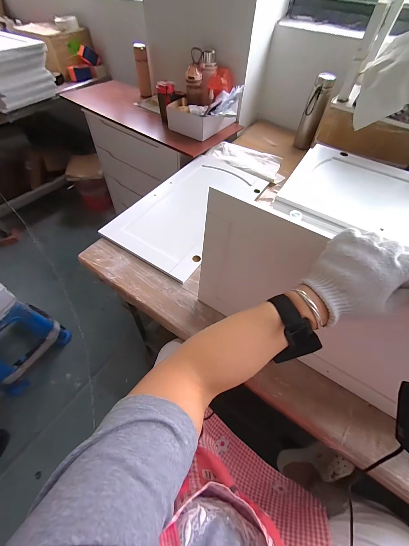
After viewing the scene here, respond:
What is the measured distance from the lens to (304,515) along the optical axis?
19.73 inches

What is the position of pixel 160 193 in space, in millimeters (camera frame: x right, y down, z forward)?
(-163, -293, 870)

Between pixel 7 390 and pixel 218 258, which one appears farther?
pixel 7 390

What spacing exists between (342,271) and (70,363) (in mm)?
1413

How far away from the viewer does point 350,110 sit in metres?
0.81

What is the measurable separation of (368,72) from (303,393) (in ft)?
3.17

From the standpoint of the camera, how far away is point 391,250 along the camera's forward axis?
286 mm

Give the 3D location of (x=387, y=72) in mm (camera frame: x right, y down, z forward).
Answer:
(536, -586, 694)

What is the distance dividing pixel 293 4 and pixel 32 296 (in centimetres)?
194.0

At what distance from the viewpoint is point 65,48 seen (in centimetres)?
147.7

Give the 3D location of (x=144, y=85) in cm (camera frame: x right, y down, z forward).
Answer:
(-33.6, -105.1, 133.0)

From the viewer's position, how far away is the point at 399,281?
0.923 ft

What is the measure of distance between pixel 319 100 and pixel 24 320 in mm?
1596

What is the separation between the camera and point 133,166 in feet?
4.61

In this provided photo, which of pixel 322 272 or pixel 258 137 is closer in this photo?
pixel 322 272

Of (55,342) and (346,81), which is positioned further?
(55,342)

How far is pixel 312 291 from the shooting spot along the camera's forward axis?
0.31 meters

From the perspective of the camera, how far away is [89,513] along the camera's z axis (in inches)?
5.87

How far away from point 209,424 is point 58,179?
1.95m

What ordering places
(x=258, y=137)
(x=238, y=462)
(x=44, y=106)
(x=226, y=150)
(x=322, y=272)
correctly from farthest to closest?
(x=44, y=106), (x=258, y=137), (x=226, y=150), (x=238, y=462), (x=322, y=272)

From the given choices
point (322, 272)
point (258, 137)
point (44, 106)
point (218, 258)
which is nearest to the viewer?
point (322, 272)

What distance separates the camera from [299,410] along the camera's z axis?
50.9 centimetres

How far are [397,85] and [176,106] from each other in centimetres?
83.8
